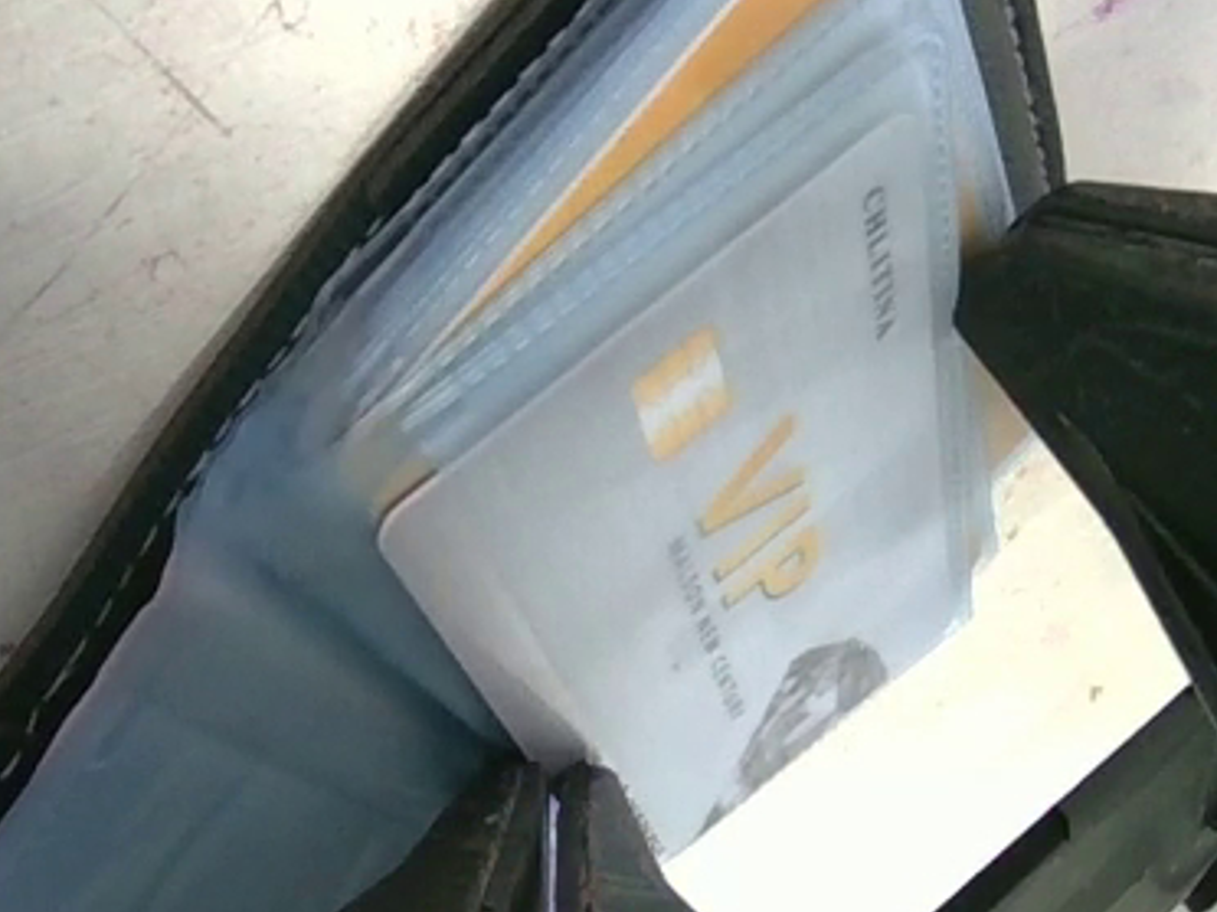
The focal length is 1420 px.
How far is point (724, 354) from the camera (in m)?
0.12
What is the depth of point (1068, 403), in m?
0.14
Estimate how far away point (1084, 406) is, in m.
0.13
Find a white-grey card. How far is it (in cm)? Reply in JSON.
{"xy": [682, 554], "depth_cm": 13.6}
